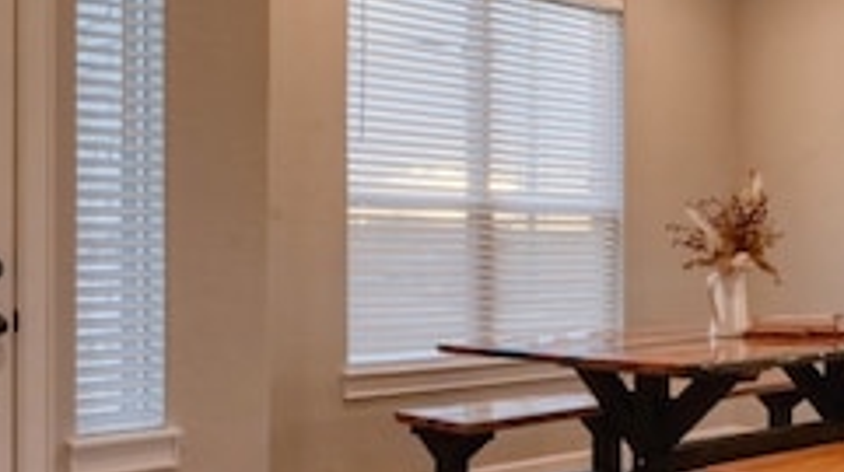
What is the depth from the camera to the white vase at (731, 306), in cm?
462.1
